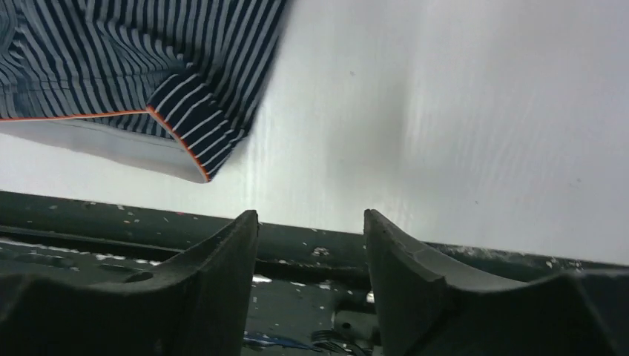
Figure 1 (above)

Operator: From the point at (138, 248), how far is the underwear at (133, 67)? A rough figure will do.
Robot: 14 centimetres
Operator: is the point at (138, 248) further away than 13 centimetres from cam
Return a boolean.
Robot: True
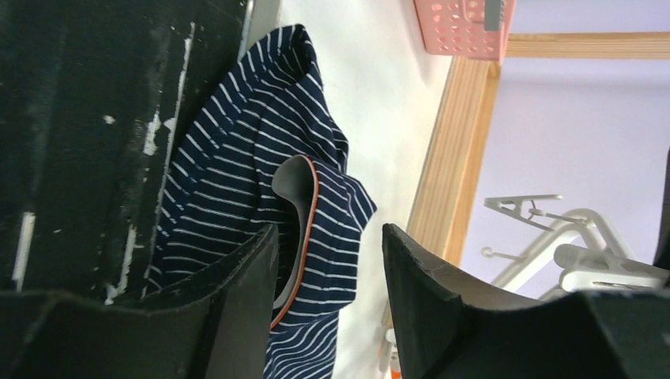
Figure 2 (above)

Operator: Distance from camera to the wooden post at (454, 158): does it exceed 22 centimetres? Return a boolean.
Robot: True
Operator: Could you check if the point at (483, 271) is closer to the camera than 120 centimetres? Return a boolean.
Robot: True
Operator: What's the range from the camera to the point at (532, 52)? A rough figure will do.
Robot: 63 centimetres
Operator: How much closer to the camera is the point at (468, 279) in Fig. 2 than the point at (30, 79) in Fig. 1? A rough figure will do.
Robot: 13 centimetres
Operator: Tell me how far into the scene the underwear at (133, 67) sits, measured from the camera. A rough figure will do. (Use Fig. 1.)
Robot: 20 centimetres
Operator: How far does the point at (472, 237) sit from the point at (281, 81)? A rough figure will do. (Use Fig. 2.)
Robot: 71 centimetres
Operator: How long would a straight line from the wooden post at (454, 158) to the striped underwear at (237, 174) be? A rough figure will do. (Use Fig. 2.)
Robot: 38 centimetres
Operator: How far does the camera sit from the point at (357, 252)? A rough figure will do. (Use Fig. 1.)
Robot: 24 centimetres
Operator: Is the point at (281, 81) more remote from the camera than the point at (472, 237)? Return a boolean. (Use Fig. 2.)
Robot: False
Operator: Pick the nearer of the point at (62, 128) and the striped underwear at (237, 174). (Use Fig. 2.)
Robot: The point at (62, 128)
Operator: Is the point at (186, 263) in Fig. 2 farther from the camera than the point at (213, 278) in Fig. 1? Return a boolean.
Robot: True
